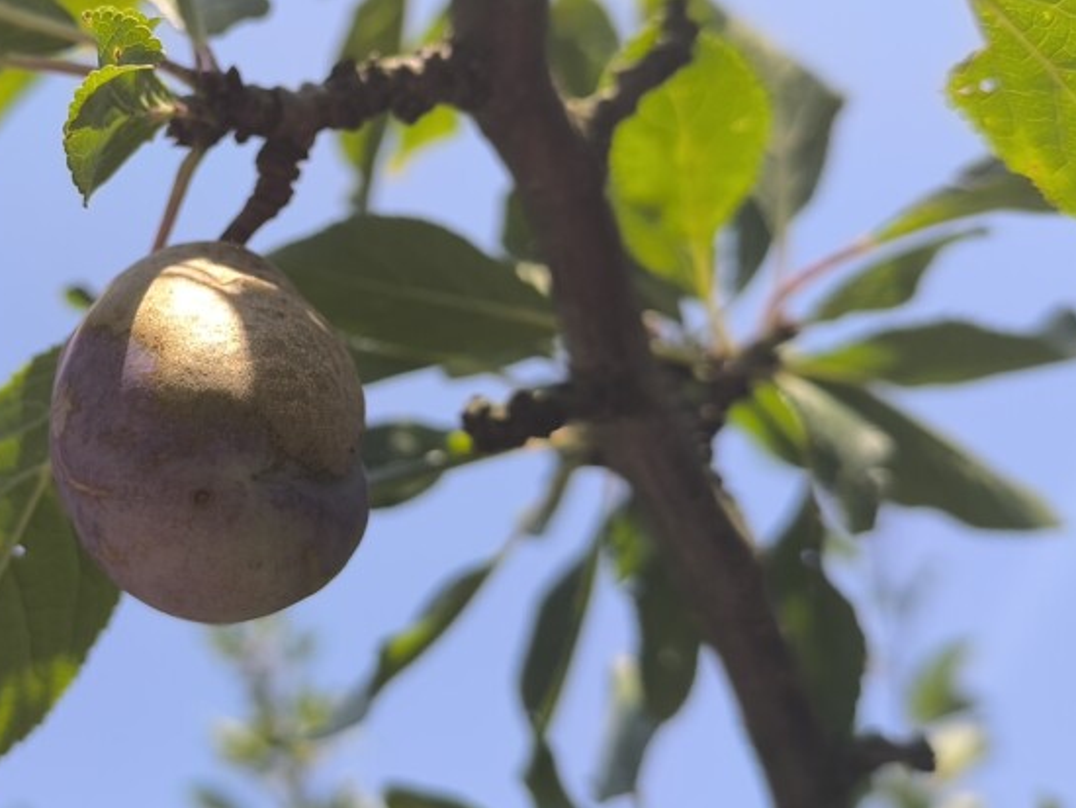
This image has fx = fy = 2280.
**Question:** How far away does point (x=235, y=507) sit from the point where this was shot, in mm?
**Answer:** 234 mm.

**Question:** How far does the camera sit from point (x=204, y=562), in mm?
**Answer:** 235 mm.

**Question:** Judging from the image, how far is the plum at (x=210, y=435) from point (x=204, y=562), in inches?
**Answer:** 0.5 in.

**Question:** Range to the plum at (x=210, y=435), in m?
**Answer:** 0.235 m.

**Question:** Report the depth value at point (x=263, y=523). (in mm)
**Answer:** 235 mm.

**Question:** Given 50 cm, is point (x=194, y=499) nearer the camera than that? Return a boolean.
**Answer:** True

